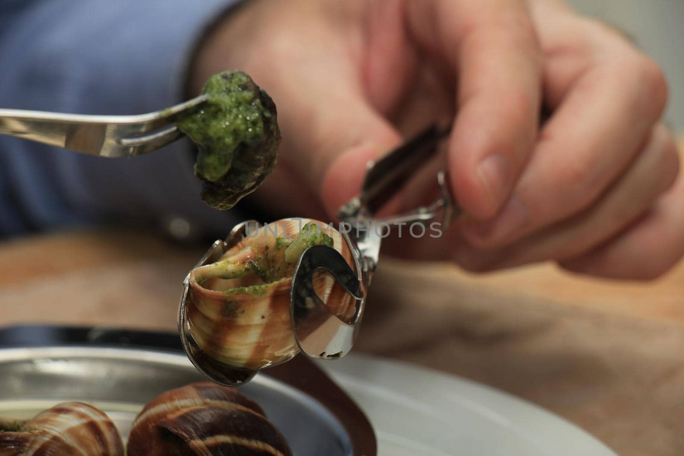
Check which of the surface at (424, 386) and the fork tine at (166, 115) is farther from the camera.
the surface at (424, 386)
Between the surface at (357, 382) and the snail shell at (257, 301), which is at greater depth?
the surface at (357, 382)
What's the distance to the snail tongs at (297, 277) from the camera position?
207 mm
